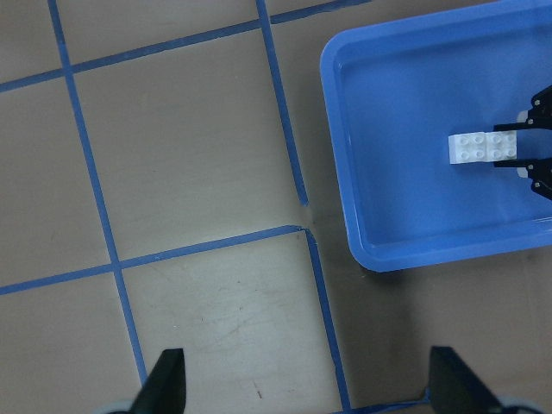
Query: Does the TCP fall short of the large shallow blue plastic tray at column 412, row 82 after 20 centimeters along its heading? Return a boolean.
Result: True
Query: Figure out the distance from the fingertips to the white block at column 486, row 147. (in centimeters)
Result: 37.1
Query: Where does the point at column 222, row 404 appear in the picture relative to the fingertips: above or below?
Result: Below
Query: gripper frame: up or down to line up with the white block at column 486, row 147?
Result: up
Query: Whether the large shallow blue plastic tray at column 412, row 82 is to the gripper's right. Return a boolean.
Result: True
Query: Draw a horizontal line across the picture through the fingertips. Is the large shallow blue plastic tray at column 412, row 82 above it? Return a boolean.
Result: True
